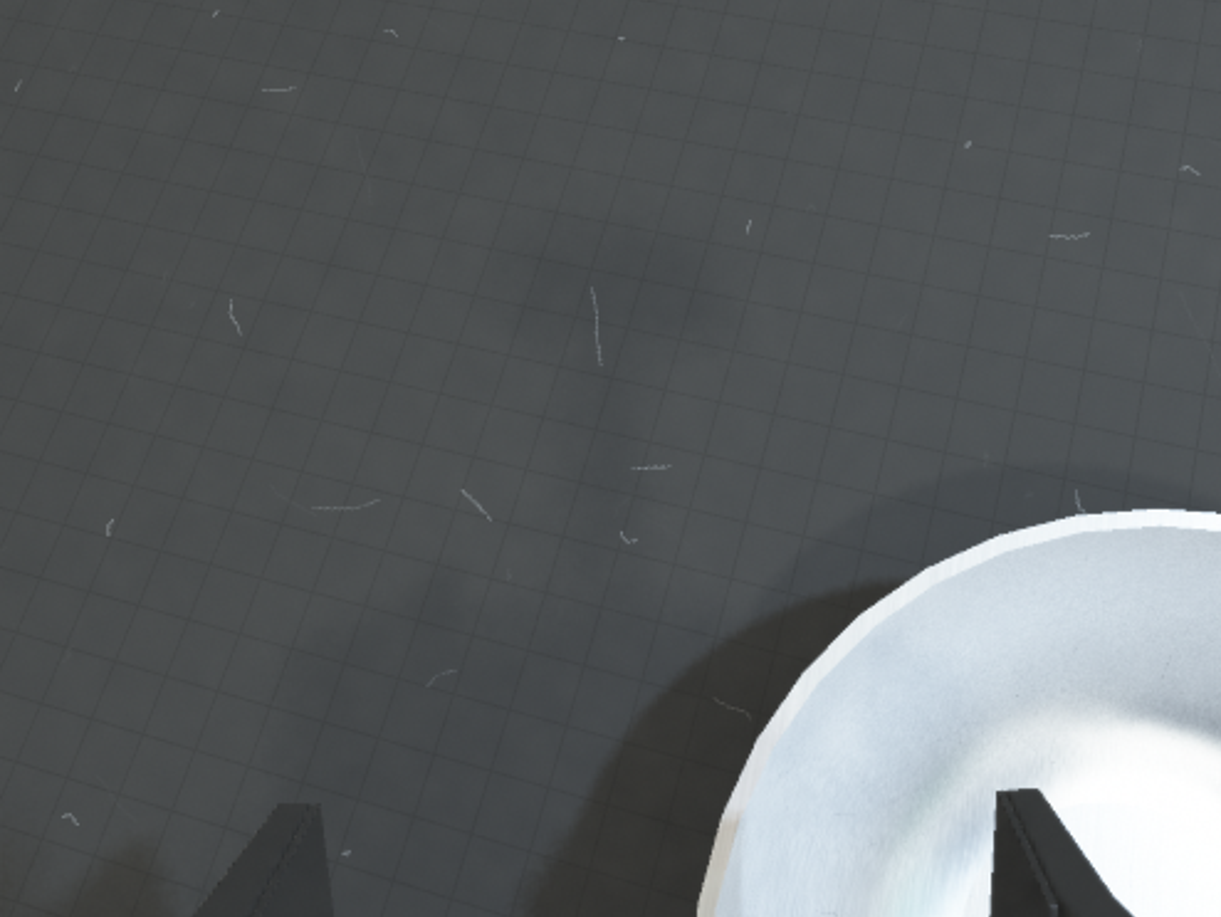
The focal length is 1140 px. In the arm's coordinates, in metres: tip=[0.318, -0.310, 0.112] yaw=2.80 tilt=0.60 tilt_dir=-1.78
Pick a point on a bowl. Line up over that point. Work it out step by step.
Bowl: pixel (1150, 755)
Where the gripper would land if lowered vertically: (726, 849)
Offset right in the image ≈ 0.089 m
Offset up in the image ≈ 0.017 m
Image right, in the arm's axes = (cos(yaw), sin(yaw)) = (cos(2.80), sin(2.80)) = (-0.942, 0.335)
Image up, in the arm's axes = (-sin(yaw), cos(yaw)) = (-0.335, -0.942)
Move = offset right × image right + offset up × image up = 0.089 × (-0.942, 0.335) + 0.017 × (-0.335, -0.942) = (-0.090, 0.014) m
Goal = tip + move = (0.318, -0.310) + (-0.090, 0.014) = (0.228, -0.296) m
Length of the move = √((-0.090)² + 0.014²) = 0.091 m
Lined up before moving (within 0.02 m)? 0.091 ≥ 0.02, so no
